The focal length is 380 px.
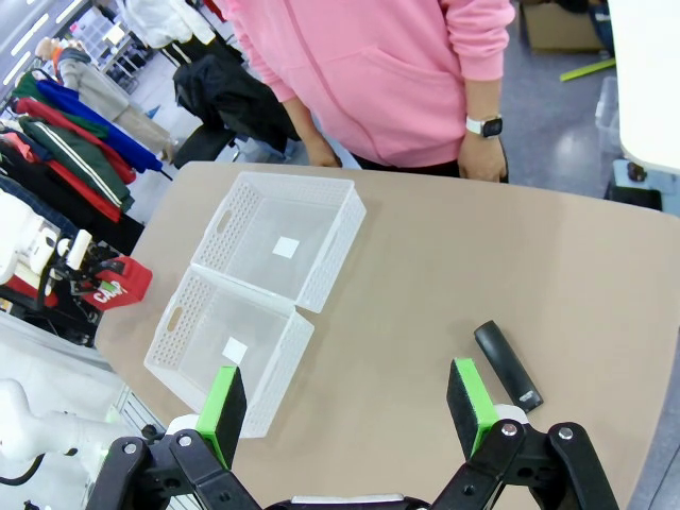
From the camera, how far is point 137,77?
465.2cm

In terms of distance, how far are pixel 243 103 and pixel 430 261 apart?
1829 millimetres

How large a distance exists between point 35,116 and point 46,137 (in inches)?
5.09

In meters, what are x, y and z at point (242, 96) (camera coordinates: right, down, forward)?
(-0.547, -0.928, 1.977)

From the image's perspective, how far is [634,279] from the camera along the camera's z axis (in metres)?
0.39

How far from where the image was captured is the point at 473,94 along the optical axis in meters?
0.54

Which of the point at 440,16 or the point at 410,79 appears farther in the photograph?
the point at 410,79

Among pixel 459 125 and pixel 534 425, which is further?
pixel 459 125

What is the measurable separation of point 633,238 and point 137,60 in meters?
5.93

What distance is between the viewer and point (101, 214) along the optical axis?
175.1 centimetres

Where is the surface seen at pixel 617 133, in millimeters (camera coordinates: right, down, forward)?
(1163, -541, 1261)

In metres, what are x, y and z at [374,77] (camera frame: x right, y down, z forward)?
(0.052, -0.284, 0.545)

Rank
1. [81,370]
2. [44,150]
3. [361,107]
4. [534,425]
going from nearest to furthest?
[534,425]
[361,107]
[44,150]
[81,370]

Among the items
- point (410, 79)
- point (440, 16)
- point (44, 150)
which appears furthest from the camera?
point (44, 150)

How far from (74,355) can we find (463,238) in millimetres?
2378

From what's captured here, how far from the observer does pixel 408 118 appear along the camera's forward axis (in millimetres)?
610

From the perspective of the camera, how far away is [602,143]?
135.8 cm

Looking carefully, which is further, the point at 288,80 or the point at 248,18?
the point at 288,80

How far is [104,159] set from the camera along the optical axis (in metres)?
1.64

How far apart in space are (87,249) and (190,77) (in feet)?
5.82

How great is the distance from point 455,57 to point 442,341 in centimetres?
41.6

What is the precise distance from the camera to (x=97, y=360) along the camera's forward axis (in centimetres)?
209.8

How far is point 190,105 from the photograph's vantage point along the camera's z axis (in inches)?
86.40
